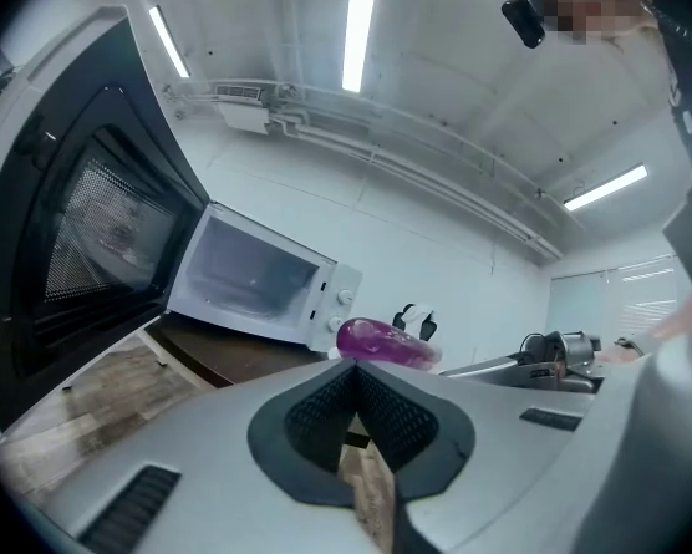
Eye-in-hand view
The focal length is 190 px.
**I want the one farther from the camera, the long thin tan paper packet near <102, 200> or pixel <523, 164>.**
Not in this picture

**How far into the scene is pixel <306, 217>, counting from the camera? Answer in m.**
2.48 m

